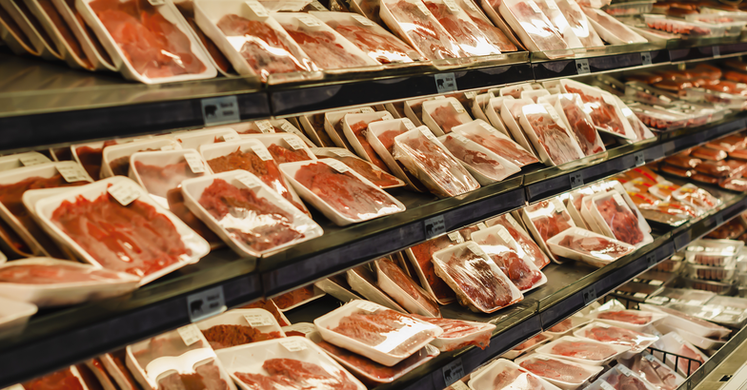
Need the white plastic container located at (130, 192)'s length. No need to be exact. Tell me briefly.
Estimated 21 cm.
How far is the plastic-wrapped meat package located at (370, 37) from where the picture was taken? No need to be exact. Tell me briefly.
Maybe 127 cm.
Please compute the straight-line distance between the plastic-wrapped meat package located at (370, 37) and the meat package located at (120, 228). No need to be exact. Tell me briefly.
Best guess: 53 cm.
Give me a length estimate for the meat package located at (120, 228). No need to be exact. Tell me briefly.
around 21 cm
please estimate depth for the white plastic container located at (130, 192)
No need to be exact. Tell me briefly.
Roughly 98 cm.
